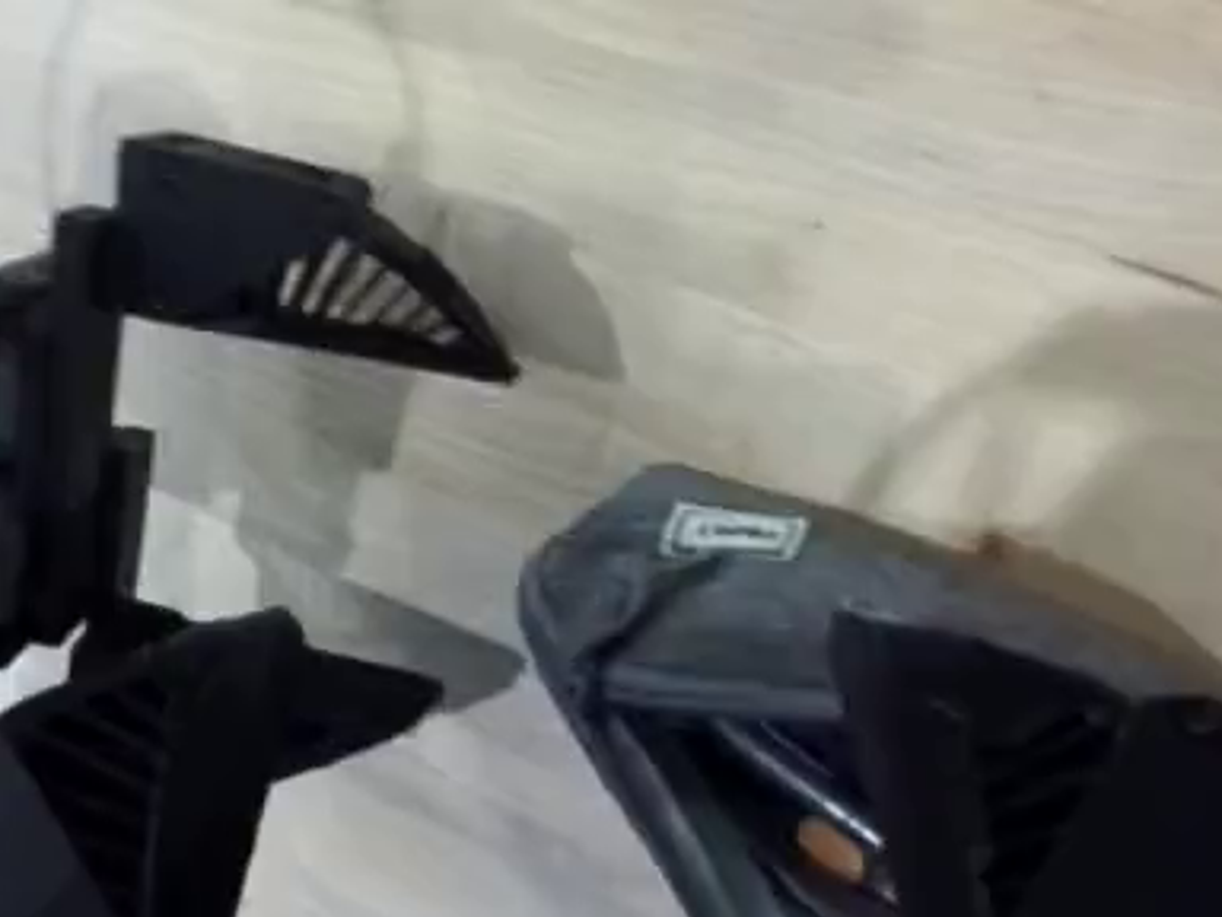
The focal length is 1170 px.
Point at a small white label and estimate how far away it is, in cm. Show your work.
Location: (704, 530)
Opposite edges: (666, 529), (806, 533)
Size in the image = √((806 − 666)² + (533 − 529)²) = 140 px
True size ≈ 3.8 cm
Depth = focal length × true size / size in the image = 1170 × 3.8 / 140 = 31.8 cm
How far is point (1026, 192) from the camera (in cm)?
31.9
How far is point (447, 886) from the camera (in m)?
0.414
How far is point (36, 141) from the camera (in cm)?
45.2
